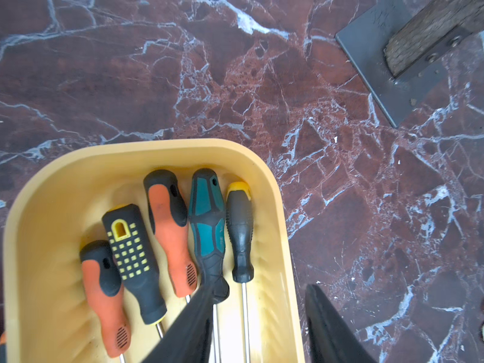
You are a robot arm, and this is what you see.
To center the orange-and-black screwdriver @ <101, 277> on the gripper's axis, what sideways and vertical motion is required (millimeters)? left by 117 millimeters, down by 41 millimeters
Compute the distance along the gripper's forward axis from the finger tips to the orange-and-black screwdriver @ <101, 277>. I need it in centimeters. 4 centimeters
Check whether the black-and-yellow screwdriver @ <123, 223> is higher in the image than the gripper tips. yes
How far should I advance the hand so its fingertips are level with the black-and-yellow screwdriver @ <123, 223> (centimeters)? 6 centimeters
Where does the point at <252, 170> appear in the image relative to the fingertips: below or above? above
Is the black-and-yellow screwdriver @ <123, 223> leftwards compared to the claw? yes
